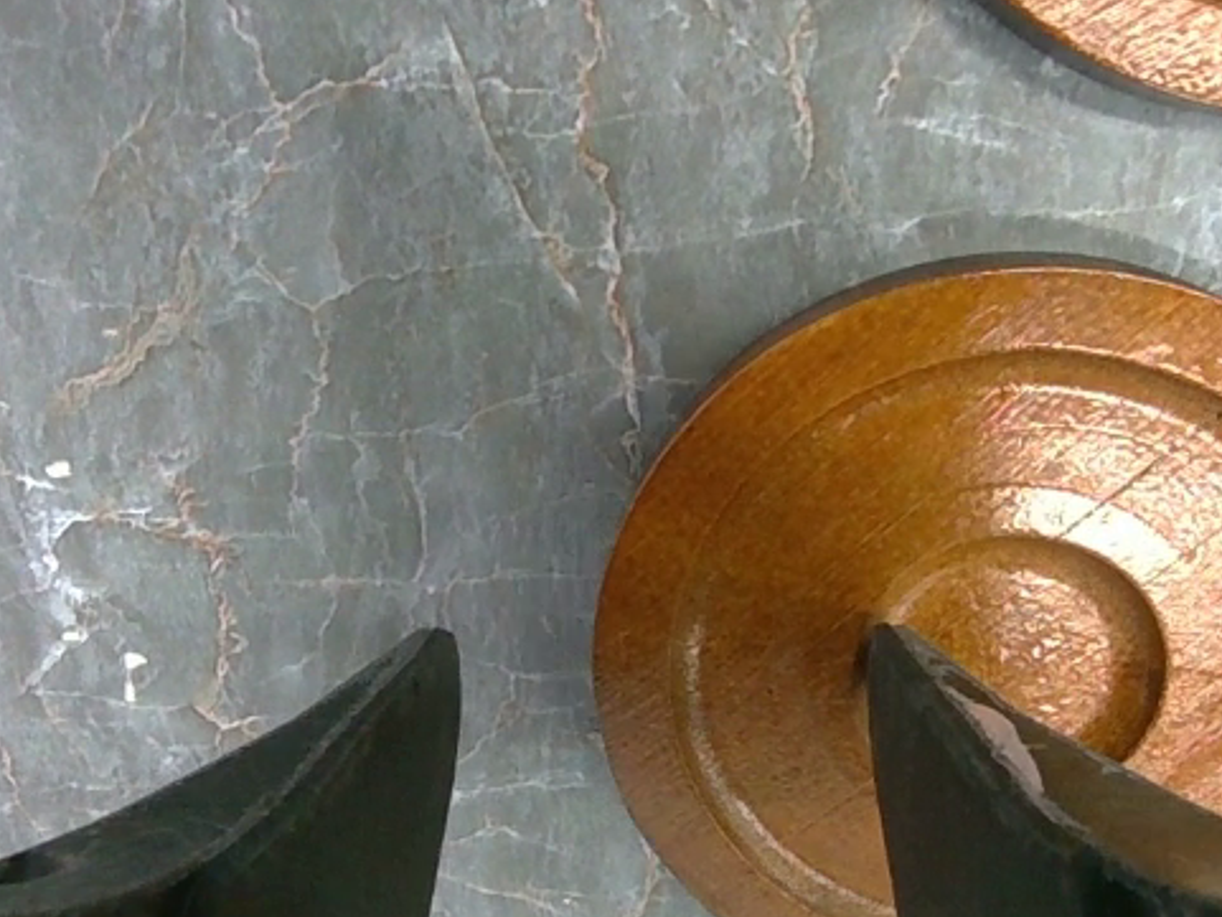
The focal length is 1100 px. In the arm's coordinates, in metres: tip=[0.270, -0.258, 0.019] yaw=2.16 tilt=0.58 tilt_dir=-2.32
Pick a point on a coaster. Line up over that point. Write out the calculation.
Coaster: at (1025, 461)
Going straight down, the gripper lands at: (658, 653)
Error right in the image ≈ 0.046 m
Error up in the image ≈ 0.029 m
Image right, in the arm's axes = (cos(yaw), sin(yaw)) = (cos(2.16), sin(2.16)) = (-0.556, 0.831)
Image up, in the arm's axes = (-sin(yaw), cos(yaw)) = (-0.831, -0.556)
Move = error right × image right + error up × image up = 0.046 × (-0.556, 0.831) + 0.029 × (-0.831, -0.556) = (-0.050, 0.022) m
New position = tip + move = (0.270, -0.258) + (-0.050, 0.022) = (0.220, -0.236) m
Distance to move = √((-0.050)² + 0.022²) = 0.055 m
Already lined up (within 0.02 m)? 0.055 ≥ 0.02, so no
